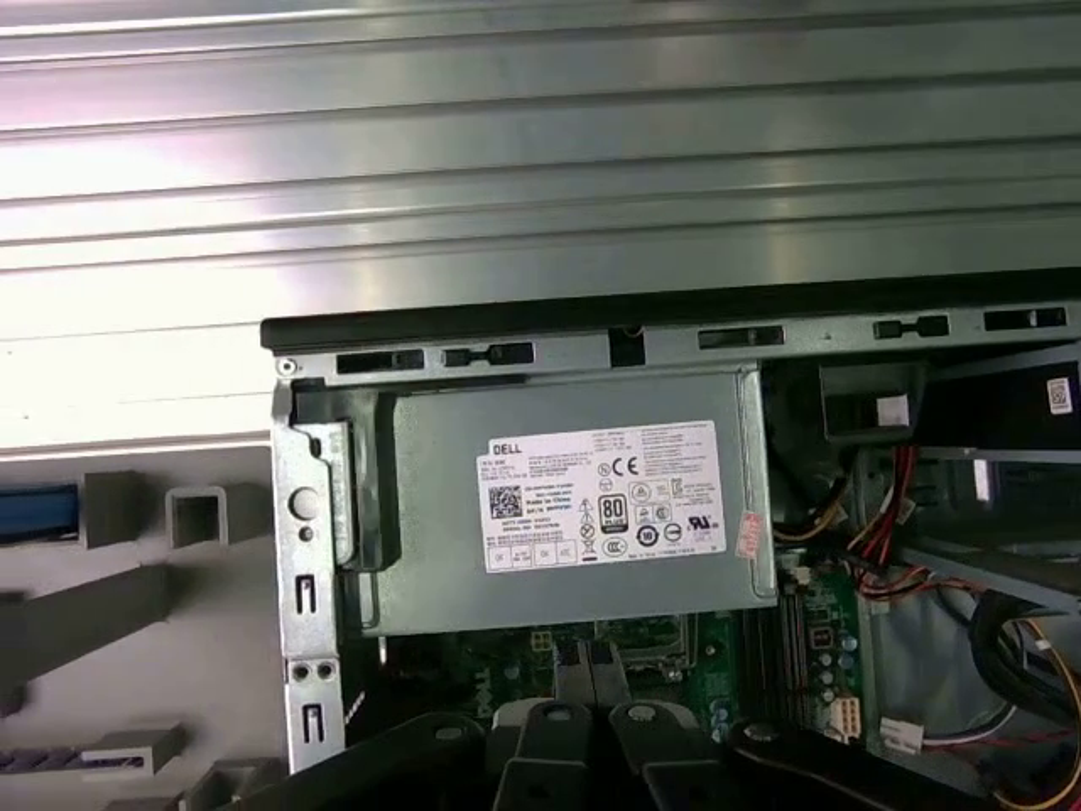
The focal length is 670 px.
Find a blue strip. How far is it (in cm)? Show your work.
Position in the image: (39, 512)
Edge pixels: (37, 486), (41, 540)
Apparent size = sqrt((41 - 37)**2 + (540 - 486)**2) = 54 px
Physical size ~ 2.5 cm
Depth = focal length * physical size / apparent size = 670 * 2.5 / 54 = 31.0 cm
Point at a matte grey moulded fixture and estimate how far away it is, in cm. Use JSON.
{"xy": [152, 609], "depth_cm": 34.8}
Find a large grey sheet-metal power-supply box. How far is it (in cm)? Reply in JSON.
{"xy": [566, 526], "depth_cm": 21.4}
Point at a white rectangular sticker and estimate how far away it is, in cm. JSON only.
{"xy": [607, 495], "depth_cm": 21.4}
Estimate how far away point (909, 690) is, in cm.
36.6
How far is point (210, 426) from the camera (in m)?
0.371
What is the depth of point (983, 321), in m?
0.210
